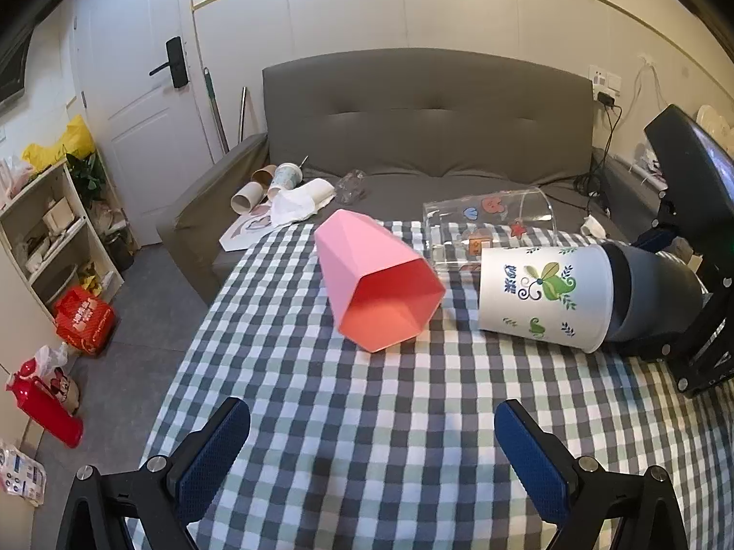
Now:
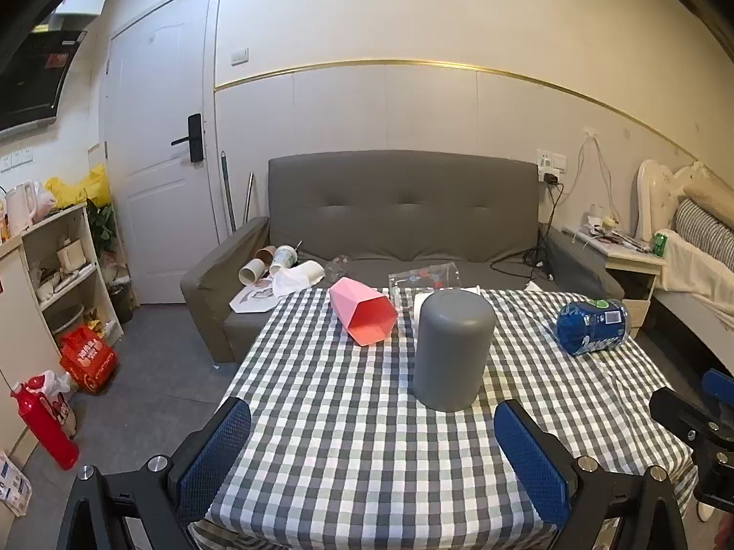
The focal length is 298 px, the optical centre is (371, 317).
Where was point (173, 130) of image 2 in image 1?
[151, 61]
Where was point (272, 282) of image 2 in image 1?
[270, 208]
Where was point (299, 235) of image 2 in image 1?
[303, 150]
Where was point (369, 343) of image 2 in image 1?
[387, 345]
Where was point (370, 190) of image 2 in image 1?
[389, 93]
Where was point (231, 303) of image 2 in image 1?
[221, 239]
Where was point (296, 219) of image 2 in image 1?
[298, 132]
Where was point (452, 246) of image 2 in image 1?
[492, 162]
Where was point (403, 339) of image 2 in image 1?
[454, 337]
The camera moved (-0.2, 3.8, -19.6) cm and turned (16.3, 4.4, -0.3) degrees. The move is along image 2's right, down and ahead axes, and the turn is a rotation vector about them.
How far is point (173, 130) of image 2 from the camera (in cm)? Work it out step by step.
Same point in image 1: (151, 61)
Lens distortion: too large to triangulate
Depth by eye ≈ 104.5 cm
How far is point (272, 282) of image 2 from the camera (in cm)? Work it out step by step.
Same point in image 1: (270, 208)
Lens distortion: too large to triangulate
Depth by eye ≈ 100.9 cm
